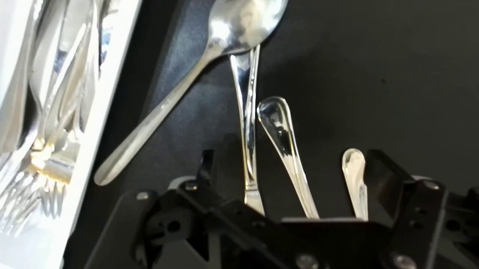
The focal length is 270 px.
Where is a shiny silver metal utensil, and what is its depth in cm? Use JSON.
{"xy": [273, 107], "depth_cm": 20.3}
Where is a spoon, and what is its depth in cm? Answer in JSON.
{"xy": [243, 19], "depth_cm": 19.2}
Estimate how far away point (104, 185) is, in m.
0.215
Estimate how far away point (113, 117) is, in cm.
20.5
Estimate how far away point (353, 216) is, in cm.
21.8
